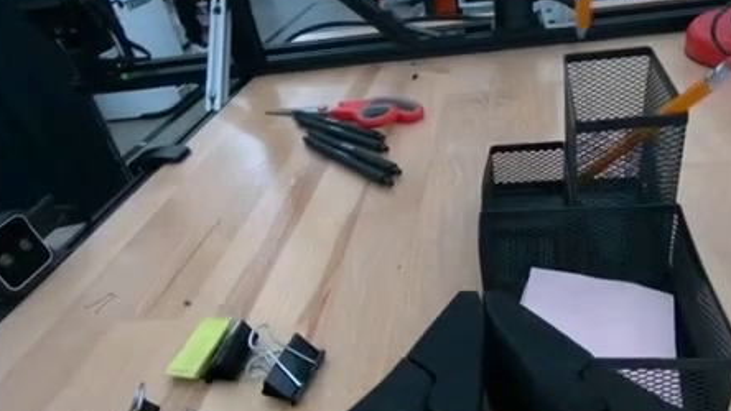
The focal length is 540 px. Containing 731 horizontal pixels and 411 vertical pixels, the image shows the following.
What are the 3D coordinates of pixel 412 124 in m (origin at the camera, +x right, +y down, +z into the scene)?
(0.048, -0.081, 0.533)

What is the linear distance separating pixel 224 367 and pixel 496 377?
0.809 ft

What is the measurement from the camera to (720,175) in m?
0.357

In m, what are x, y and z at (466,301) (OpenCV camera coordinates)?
(0.018, 0.017, 0.094)

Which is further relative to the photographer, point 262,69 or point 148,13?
point 148,13

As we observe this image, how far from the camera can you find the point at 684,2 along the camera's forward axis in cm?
63.4

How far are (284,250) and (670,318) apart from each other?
0.258 metres

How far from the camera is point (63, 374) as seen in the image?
33.5 cm

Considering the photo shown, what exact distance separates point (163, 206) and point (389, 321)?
0.270 metres

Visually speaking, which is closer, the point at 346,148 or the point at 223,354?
the point at 223,354

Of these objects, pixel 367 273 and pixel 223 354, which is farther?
pixel 367 273

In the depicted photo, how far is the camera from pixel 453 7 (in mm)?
2432

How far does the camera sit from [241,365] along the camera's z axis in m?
0.305

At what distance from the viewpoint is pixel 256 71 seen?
0.754 m

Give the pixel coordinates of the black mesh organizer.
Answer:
[605,235]

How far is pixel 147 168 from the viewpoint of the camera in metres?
0.567

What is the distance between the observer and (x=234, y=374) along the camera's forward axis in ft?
0.988

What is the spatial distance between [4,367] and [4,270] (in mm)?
76
